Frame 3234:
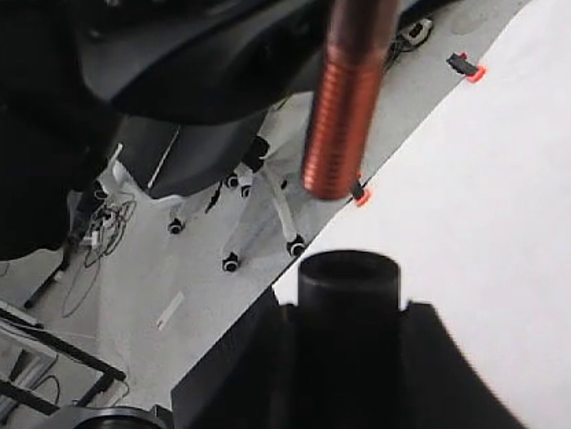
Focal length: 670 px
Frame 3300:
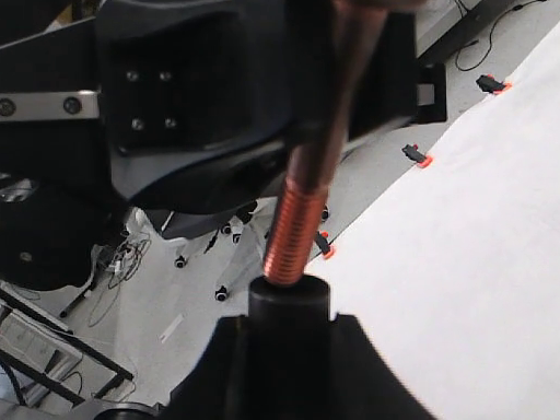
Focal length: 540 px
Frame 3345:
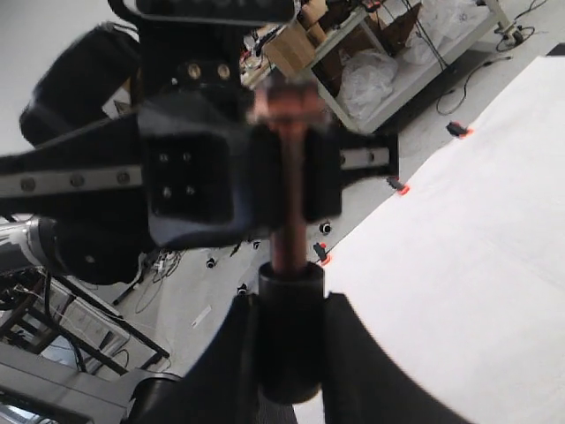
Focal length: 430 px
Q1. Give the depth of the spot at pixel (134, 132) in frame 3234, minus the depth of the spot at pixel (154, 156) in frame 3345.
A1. 2.40m.

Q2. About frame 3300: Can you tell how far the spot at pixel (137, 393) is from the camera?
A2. 2.59m.

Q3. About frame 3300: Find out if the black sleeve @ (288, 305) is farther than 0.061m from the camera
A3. Yes.

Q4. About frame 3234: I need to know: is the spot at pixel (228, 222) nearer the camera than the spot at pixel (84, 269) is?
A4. Yes.

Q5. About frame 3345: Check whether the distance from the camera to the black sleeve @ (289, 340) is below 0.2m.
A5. Yes.

